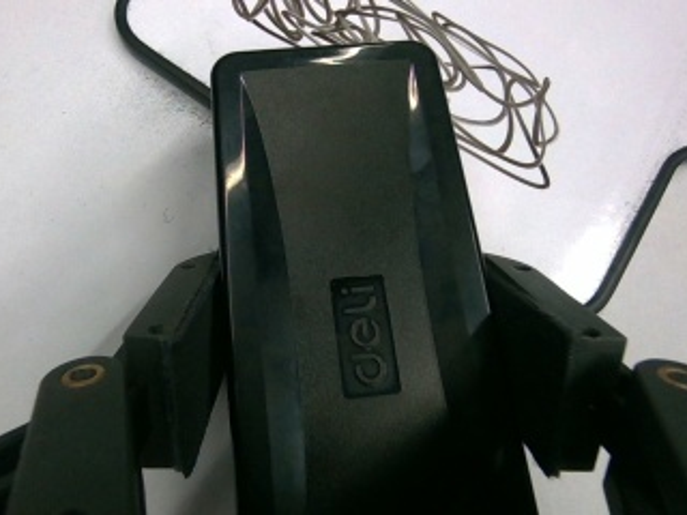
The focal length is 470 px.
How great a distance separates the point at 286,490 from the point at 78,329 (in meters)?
0.07

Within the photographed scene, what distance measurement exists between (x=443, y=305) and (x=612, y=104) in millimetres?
111

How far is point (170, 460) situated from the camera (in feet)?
0.21

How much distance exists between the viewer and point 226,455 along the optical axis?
0.10 metres

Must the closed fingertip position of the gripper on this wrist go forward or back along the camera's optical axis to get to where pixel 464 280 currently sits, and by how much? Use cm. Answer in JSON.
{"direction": "back", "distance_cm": 3.5}

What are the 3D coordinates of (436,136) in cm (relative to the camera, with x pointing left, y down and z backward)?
(-1.7, -2.2, -8.7)

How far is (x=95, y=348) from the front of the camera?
0.347 ft

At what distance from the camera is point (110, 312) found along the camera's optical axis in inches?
4.29

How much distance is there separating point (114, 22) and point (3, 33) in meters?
0.03

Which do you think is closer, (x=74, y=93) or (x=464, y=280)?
(x=464, y=280)

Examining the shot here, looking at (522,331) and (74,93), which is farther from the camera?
(74,93)

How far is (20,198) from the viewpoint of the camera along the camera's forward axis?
0.377 feet

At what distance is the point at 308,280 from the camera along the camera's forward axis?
0.248ft

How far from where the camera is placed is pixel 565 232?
5.11 inches

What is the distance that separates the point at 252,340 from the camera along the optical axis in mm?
72

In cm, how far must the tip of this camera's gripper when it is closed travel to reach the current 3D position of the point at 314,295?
3.9

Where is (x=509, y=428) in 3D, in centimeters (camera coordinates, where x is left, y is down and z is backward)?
(-2.6, 2.6, -7.4)

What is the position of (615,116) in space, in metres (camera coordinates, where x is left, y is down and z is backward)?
(-0.081, -0.042, -0.146)

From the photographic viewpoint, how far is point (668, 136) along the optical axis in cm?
14.6

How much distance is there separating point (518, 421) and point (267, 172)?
0.191 feet

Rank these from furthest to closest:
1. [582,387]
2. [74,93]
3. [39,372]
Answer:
[74,93] → [39,372] → [582,387]

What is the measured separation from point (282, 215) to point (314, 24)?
0.09 meters

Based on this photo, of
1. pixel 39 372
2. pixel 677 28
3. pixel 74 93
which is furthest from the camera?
pixel 677 28

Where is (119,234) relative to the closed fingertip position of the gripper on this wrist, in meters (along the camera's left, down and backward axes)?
(0.059, -0.013, -0.001)

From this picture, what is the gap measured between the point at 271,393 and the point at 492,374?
35mm

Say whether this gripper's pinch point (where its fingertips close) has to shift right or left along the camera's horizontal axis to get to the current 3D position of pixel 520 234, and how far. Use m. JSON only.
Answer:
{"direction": "right", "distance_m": 0.046}

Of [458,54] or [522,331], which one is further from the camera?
[458,54]
